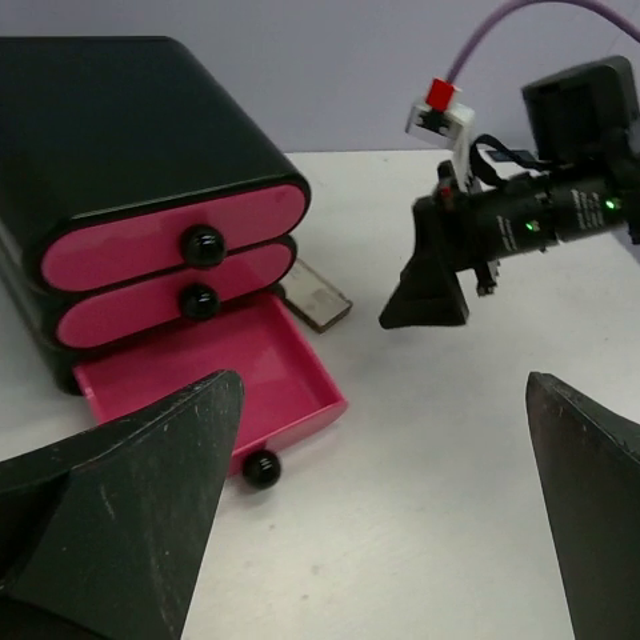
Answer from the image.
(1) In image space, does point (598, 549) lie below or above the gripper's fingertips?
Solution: Below
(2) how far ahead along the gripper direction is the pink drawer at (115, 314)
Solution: 15 centimeters
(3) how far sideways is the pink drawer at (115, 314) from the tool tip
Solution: Left by 19 centimeters
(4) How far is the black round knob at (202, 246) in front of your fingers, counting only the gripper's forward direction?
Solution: 17 centimeters
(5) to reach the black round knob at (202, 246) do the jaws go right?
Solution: No
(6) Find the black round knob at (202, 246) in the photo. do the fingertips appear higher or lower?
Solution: Lower
